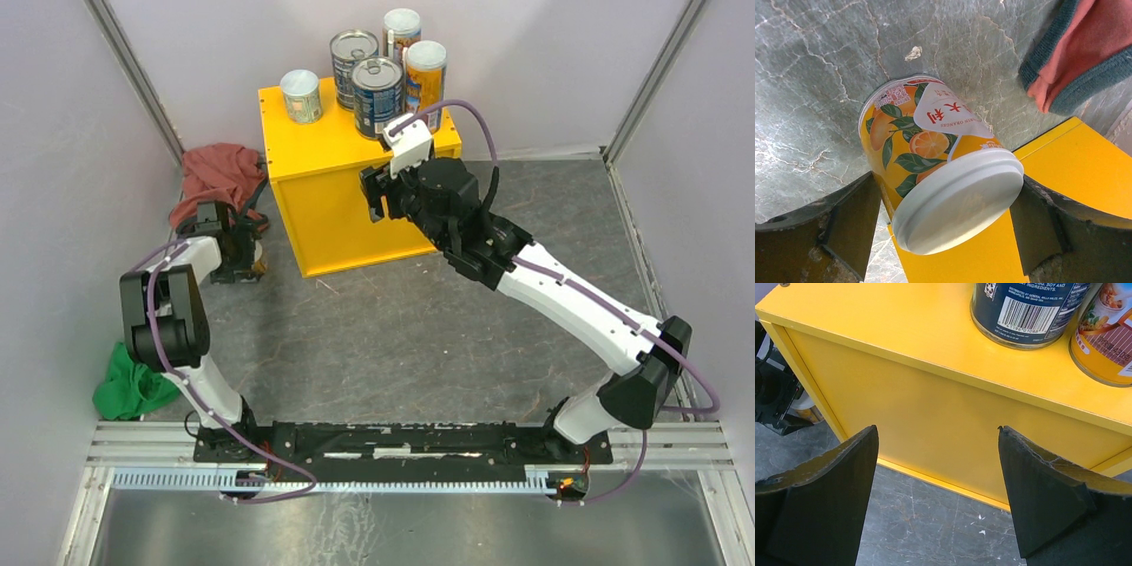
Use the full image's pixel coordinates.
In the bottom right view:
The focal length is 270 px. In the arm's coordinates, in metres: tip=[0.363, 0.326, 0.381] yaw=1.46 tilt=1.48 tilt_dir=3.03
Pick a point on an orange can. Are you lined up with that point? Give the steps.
Orange can: pixel (1124, 328)
Where the gripper would land if lowered straight down: (924, 531)
Offset right in the image ≈ 0.118 m
Offset up in the image ≈ 0.063 m
Image right, in the arm's axes = (cos(yaw), sin(yaw)) = (cos(1.46), sin(1.46)) = (0.111, 0.994)
Image up, in the arm's axes = (-sin(yaw), cos(yaw)) = (-0.994, 0.111)
Move = offset right × image right + offset up × image up = 0.118 × (0.111, 0.994) + 0.063 × (-0.994, 0.111) = (-0.050, 0.124) m
Goal = tip + move = (0.363, 0.326) + (-0.050, 0.124) = (0.313, 0.450) m
Distance to move = √((-0.050)² + 0.124²) = 0.134 m
Lined up (within 0.02 m)? 0.134 ≥ 0.02, so no
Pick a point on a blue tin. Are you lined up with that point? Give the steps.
Blue tin: pixel (1036, 288)
Where the gripper would land if lowered straight down: (924, 531)
Offset right in the image ≈ 0.059 m
Offset up in the image ≈ 0.083 m
Image right, in the arm's axes = (cos(yaw), sin(yaw)) = (cos(1.46), sin(1.46)) = (0.111, 0.994)
Image up, in the arm's axes = (-sin(yaw), cos(yaw)) = (-0.994, 0.111)
Move = offset right × image right + offset up × image up = 0.059 × (0.111, 0.994) + 0.083 × (-0.994, 0.111) = (-0.076, 0.068) m
Goal = tip + move = (0.363, 0.326) + (-0.076, 0.068) = (0.287, 0.394) m
Distance to move = √((-0.076)² + 0.068²) = 0.102 m
Lined up (within 0.02 m)? 0.102 ≥ 0.02, so no
